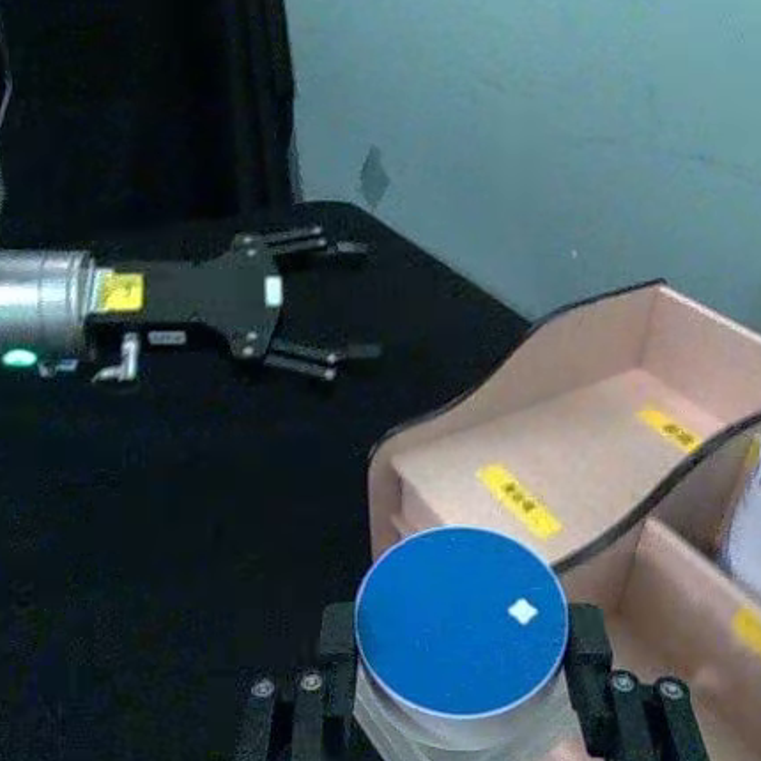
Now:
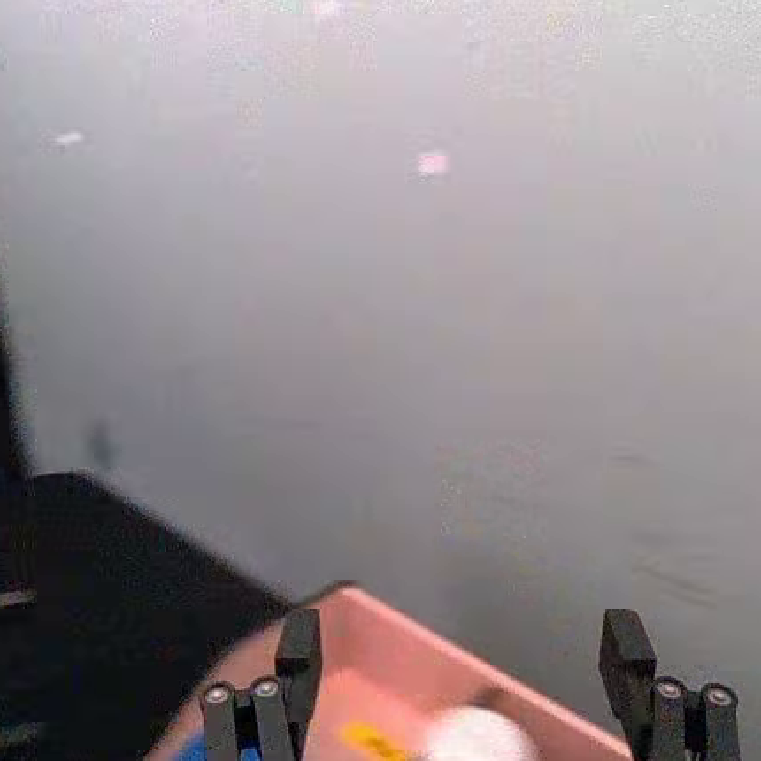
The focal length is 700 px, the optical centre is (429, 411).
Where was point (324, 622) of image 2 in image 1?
[633, 314]
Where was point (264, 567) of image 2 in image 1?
[528, 297]
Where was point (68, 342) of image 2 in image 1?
[352, 61]
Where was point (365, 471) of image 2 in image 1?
[673, 191]
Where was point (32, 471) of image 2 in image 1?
[297, 202]
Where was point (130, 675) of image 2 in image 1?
[408, 364]
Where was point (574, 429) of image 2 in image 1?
out of view
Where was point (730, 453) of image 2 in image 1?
out of view
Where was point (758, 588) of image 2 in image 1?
out of view
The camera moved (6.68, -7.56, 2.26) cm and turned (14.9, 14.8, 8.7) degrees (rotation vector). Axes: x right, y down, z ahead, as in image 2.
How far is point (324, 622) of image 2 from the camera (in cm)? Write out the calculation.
In image 1: (633, 314)
Lens distortion: small
Corrected for the turn = (633, 314) rotated by (-14.9, -14.8, -8.7) degrees = (443, 483)
Disparity in y = 483 − 622 = -139 px
Pixels from centre = 483 − 411 = 72 px
Depth = (focal length × move down − pixels from centre × move ahead) / disparity = (700 × (-7.56) − 72 × 2.26) / (-139) = (-5292 − 162.72) / (-139) = -5454.72 / (-139) = 39.2 cm
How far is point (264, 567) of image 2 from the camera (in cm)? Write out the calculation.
In image 1: (528, 297)
Lens distortion: small
Corrected for the turn = (528, 297) rotated by (-14.9, -14.8, -8.7) degrees = (341, 481)
Disparity in y = 481 − 567 = -86 px
Pixels from centre = 481 − 411 = 70 px
Depth = (focal length × move down − pixels from centre × move ahead) / disparity = (700 × (-7.56) − 70 × 2.26) / (-86) = (-5292 − 158.2) / (-86) = -5450.2 / (-86) = 63.4 cm
